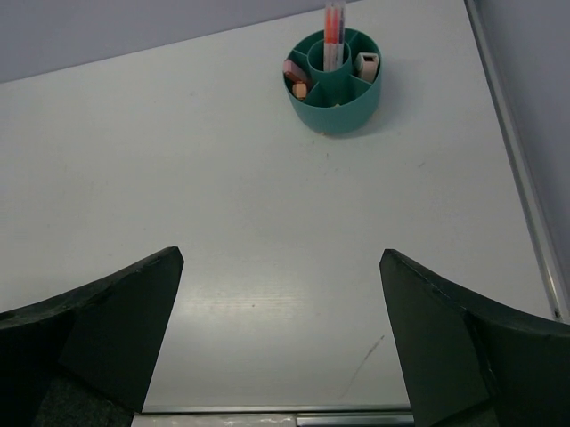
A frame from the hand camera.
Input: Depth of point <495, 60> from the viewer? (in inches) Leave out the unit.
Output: 22.3
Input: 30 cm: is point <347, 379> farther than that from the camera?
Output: Yes
